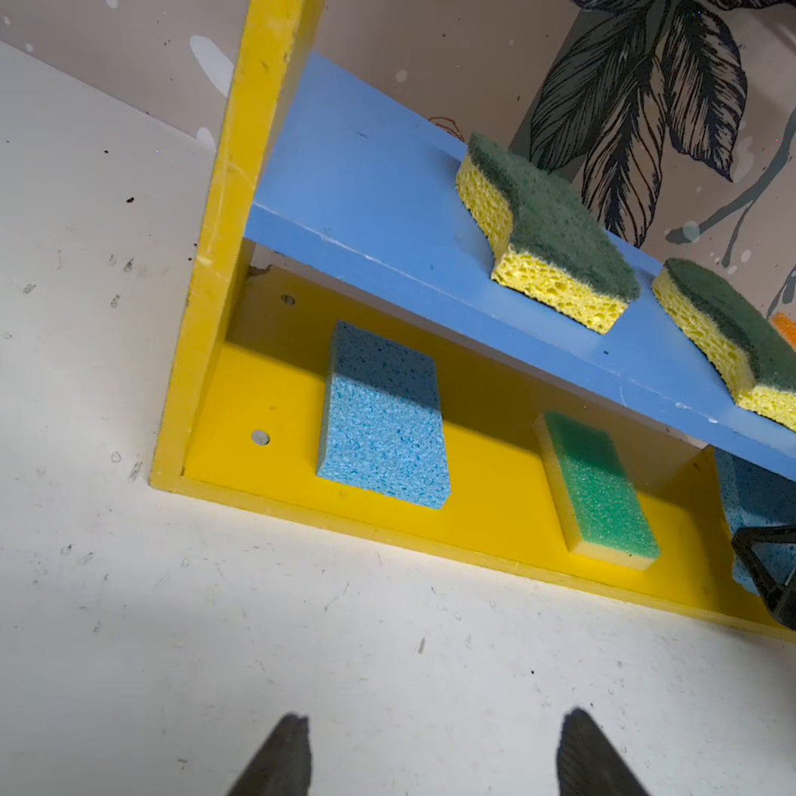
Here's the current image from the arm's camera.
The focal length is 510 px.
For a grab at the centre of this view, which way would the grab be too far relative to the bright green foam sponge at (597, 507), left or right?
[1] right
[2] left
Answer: 2
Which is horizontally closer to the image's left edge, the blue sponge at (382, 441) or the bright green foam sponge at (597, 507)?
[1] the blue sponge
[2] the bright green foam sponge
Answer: 1
